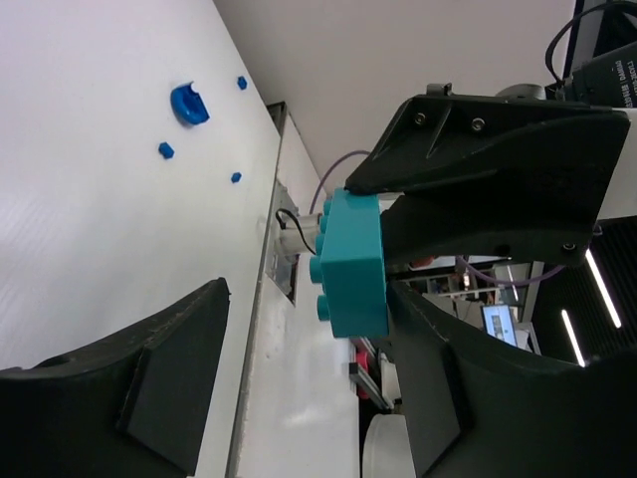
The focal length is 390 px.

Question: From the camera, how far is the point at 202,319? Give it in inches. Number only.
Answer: 4.8

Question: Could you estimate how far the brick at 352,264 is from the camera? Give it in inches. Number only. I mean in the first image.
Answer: 4.8

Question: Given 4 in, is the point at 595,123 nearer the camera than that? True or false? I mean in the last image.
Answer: false

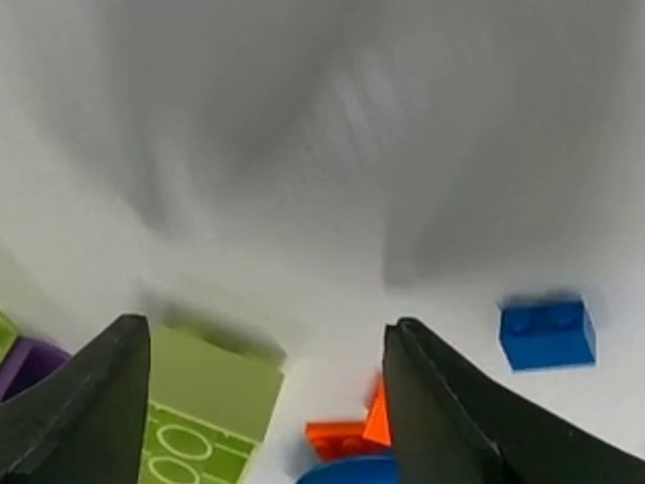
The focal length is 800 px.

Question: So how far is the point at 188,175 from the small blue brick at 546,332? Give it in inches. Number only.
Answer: 2.9

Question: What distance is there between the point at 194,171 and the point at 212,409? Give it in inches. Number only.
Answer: 2.1

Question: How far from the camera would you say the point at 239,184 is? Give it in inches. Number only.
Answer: 5.9

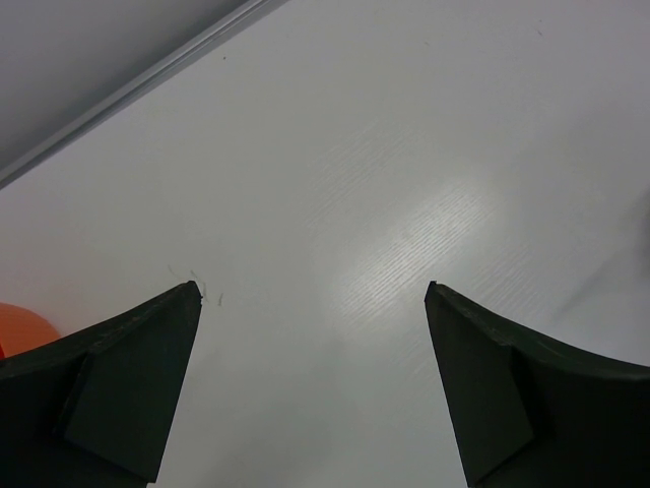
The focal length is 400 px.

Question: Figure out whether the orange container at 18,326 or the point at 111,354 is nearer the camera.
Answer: point at 111,354

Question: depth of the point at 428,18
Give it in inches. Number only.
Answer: 18.0

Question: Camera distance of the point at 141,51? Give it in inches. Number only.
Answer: 17.1

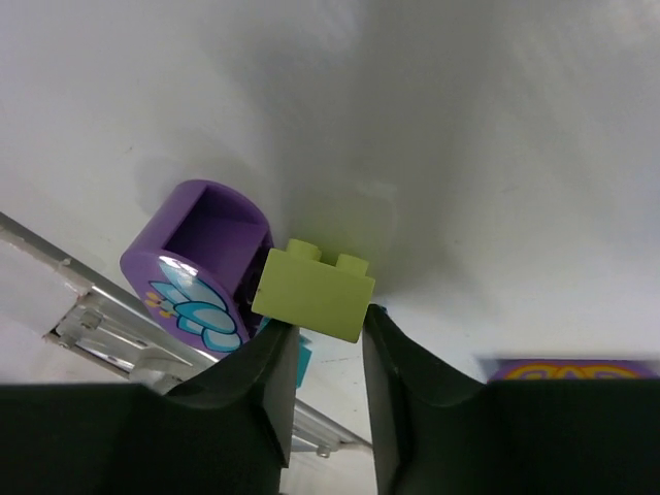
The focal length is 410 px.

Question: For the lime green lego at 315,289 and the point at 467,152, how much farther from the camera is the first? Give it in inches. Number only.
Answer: 0.8

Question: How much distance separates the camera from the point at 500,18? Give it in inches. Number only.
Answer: 3.0

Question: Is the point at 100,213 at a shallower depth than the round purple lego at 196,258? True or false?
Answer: false

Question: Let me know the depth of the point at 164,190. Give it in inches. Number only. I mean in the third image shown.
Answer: 15.7

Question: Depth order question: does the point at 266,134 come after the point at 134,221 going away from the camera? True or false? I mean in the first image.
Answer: true

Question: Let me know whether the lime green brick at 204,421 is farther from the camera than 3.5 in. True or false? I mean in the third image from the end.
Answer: true

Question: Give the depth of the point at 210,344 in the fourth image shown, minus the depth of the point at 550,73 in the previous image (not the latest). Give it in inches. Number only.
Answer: -11.5

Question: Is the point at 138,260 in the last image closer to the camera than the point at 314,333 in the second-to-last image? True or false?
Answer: true

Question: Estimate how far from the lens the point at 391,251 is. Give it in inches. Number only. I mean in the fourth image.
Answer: 5.2

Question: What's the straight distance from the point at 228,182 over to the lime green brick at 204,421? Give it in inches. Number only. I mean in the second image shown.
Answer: 2.1

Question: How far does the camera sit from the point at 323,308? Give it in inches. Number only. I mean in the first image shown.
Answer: 5.4

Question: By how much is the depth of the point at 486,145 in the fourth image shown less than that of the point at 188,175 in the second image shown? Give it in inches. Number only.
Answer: 2.2

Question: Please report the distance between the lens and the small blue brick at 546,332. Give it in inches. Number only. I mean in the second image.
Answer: 5.9

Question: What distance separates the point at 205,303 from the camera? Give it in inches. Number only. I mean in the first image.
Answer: 4.9

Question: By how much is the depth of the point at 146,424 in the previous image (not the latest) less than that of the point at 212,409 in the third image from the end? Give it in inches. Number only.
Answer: 2.6

